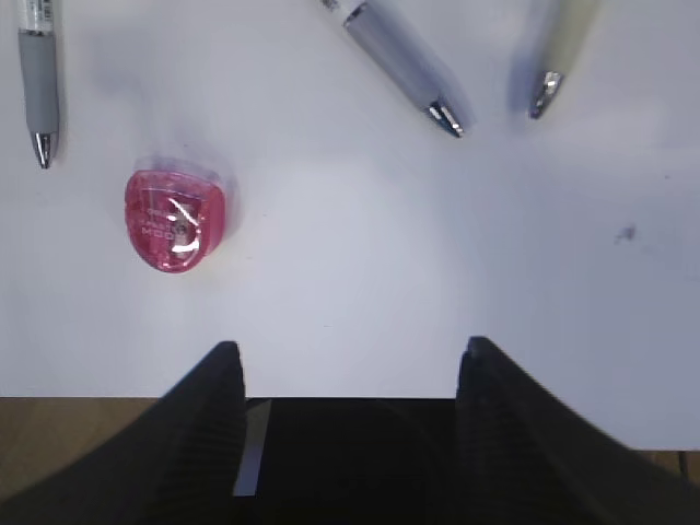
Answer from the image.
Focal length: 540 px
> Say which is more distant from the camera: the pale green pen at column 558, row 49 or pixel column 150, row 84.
pixel column 150, row 84
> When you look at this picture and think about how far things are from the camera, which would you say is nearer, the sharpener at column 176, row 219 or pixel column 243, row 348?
the sharpener at column 176, row 219
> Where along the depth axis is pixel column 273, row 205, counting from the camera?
22.5cm
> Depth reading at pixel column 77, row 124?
23.1cm
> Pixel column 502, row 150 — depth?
19.9cm
